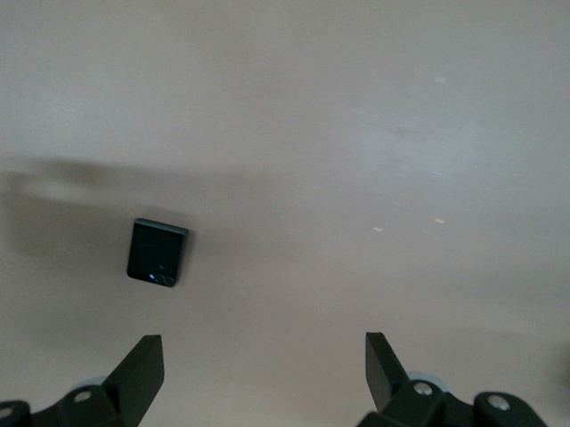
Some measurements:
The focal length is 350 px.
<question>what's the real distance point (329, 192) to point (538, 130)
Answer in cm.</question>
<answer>27.4 centimeters.</answer>
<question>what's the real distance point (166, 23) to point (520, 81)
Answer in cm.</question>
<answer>44.7 centimeters.</answer>
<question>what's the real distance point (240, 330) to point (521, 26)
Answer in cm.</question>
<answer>53.4 centimeters.</answer>
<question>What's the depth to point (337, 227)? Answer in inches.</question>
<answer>18.3 inches.</answer>
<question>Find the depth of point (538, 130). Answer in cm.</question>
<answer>43.2 centimeters.</answer>
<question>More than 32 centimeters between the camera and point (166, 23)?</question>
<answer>Yes.</answer>
